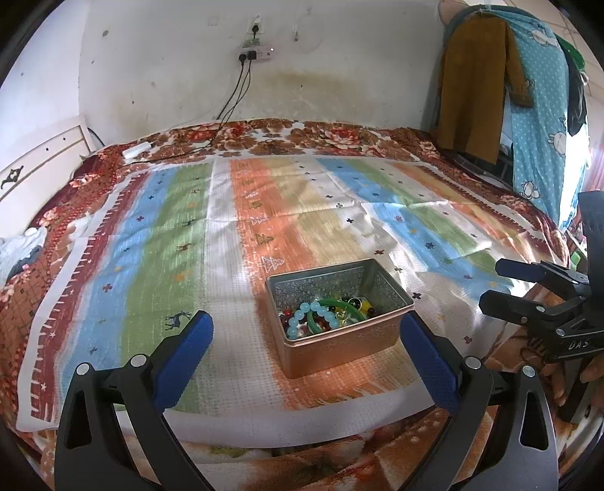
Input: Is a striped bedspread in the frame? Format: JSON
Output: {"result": true}
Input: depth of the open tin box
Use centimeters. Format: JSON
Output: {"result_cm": 19.8}
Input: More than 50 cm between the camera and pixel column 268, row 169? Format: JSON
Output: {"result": true}
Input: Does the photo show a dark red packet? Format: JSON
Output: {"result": false}
